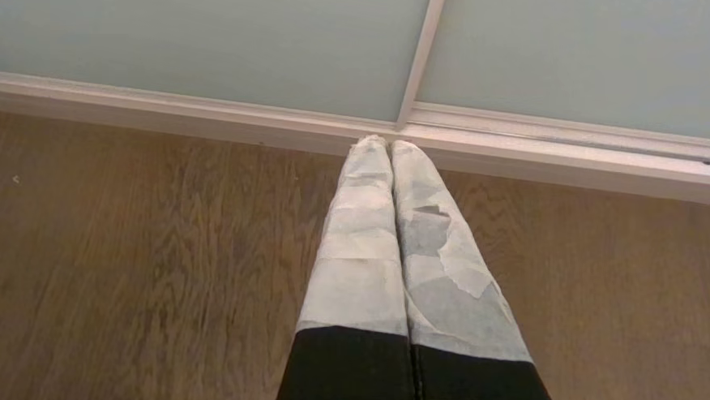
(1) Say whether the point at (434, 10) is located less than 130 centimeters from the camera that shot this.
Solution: Yes.
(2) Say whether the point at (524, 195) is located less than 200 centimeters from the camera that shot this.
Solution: Yes.
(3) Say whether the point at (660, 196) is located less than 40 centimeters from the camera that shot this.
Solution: No.
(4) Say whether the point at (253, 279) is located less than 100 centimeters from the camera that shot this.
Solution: Yes.
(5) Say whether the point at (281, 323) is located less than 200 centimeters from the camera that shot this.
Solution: Yes.
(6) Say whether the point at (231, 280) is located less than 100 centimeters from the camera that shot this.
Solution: Yes.
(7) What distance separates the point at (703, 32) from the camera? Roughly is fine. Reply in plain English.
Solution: 52 centimeters, roughly.
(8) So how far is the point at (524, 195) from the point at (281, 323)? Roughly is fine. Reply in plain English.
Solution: It's about 40 centimeters.
